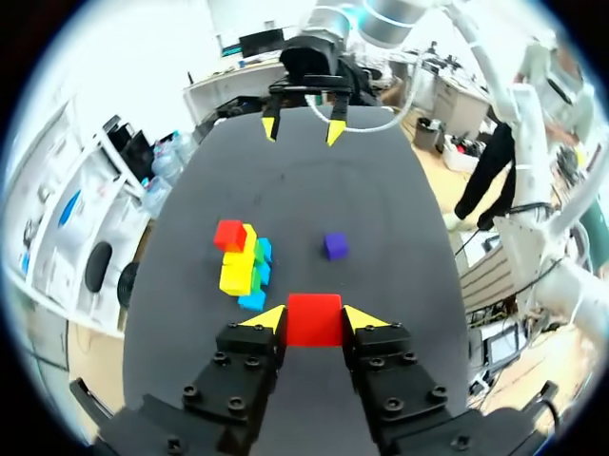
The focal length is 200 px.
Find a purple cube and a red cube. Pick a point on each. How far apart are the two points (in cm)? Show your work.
Purple cube: at (335, 242), depth ≈ 30.9 cm
Red cube: at (229, 239), depth ≈ 22.1 cm
Offset across the image ≈ 13.2 cm
Depth offset = 30.9 - 22.1 = 8.8 cm
Total distance = √(offset across the image² + depth offset²) = √(13.2² + 8.8²) = 15.9 cm
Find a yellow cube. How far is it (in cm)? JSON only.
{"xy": [235, 275], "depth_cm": 22.9}
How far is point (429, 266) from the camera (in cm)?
30.3
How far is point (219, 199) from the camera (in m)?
0.422
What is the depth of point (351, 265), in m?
0.319
